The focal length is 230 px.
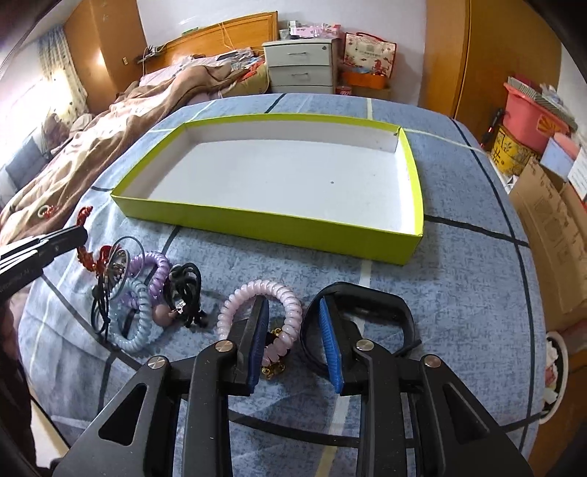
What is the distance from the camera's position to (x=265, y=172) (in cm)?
20.6

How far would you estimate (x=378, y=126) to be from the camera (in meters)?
0.199

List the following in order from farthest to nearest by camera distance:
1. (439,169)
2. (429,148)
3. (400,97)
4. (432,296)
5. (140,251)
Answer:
(400,97), (429,148), (439,169), (140,251), (432,296)

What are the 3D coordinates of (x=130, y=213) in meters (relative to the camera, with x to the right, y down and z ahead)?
(-0.167, -0.034, 0.188)

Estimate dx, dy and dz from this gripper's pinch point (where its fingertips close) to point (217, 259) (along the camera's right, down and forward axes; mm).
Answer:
(-54, -27, 27)

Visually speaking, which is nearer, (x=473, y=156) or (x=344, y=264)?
(x=344, y=264)

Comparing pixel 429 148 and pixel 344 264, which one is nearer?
pixel 344 264

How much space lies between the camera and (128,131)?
509mm

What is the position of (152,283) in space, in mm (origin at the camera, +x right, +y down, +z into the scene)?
(-99, 26, 137)

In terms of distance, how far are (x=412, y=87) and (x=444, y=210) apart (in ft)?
5.599

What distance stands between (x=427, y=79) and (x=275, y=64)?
3.155ft

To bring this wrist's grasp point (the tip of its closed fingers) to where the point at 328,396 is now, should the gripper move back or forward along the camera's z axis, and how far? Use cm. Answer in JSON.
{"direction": "back", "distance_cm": 3.0}

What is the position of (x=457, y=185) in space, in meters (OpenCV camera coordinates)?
(0.169, -0.062, 0.179)

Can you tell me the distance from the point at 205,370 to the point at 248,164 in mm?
201

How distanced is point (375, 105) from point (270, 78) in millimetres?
1139

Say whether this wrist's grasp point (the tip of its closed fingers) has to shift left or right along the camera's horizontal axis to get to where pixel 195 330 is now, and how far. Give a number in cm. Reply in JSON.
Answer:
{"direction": "left", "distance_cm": 6.2}

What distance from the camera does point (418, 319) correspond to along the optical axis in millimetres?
117

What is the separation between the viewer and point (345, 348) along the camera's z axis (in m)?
0.076

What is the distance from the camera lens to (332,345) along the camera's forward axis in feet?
0.263

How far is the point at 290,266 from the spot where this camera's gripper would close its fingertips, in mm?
30

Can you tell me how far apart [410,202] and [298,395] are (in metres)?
0.146

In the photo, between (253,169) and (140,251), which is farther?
(253,169)

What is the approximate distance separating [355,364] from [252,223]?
0.105 meters

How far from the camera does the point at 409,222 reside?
0.142 meters

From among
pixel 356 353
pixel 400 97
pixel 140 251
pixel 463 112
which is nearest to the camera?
pixel 356 353

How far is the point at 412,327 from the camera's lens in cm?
10.4

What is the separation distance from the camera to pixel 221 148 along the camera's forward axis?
0.810 feet
